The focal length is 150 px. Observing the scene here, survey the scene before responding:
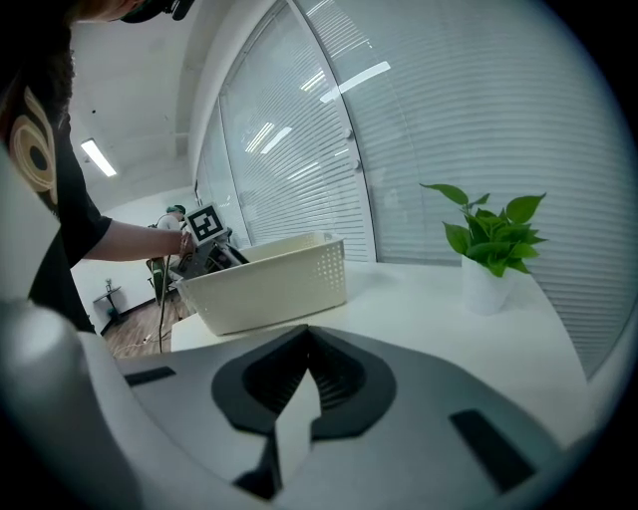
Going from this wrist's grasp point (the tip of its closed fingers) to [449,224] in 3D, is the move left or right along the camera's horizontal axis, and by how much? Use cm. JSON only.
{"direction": "right", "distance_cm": 25.5}

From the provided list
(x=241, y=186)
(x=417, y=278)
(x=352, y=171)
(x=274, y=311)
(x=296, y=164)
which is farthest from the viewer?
(x=241, y=186)

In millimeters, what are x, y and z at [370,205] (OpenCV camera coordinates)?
(182, -155, 464)

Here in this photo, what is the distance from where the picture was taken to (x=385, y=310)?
0.262 metres

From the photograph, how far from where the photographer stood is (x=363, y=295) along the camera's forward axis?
1.077 feet

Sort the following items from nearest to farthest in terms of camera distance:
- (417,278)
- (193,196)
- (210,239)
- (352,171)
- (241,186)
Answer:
(210,239)
(417,278)
(352,171)
(241,186)
(193,196)

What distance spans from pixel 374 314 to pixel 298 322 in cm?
15.0

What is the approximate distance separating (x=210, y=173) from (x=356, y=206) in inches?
82.10

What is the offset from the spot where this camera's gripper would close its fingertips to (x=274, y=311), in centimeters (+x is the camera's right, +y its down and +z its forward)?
(-7.2, 6.2, 17.4)

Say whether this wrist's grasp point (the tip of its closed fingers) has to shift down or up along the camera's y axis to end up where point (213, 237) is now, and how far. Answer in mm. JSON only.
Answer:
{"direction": "up", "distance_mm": 82}

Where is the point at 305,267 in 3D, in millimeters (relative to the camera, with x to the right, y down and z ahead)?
(-16, 26, 267)

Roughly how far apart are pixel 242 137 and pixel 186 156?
3498mm

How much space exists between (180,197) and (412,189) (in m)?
4.560

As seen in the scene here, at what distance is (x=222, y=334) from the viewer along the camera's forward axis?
0.280 metres

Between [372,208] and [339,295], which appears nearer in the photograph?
[339,295]

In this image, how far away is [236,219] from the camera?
1361mm

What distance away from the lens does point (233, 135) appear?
919 mm

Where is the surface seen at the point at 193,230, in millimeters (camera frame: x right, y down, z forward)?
(-218, -41, 228)

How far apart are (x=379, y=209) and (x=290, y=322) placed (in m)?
0.414

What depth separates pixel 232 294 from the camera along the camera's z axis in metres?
0.251

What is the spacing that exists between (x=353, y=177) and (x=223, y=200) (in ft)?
5.188

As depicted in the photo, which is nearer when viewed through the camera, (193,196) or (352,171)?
(352,171)

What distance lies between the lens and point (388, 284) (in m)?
0.343

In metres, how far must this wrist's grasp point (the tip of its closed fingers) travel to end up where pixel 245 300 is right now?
0.199

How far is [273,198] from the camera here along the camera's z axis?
82.8 cm

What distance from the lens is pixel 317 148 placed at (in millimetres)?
511

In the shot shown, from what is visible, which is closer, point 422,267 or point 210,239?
point 210,239
